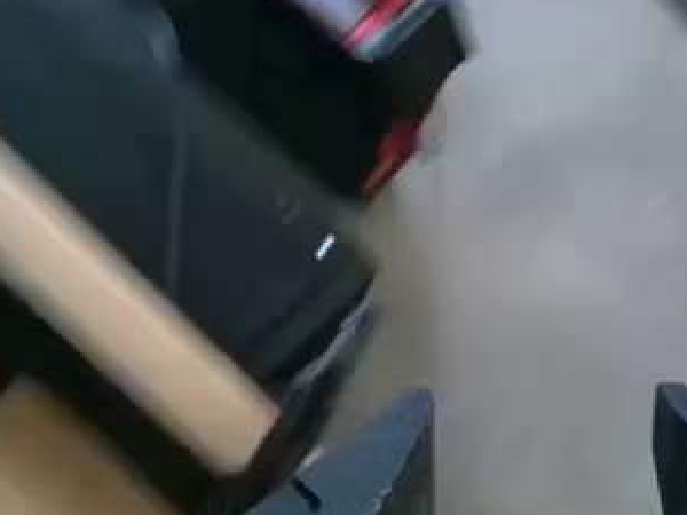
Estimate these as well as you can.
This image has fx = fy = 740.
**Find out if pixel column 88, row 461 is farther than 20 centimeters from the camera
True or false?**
true

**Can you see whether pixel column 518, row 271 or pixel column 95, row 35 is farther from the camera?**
pixel column 518, row 271

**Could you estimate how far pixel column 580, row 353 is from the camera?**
about 124.6 centimeters

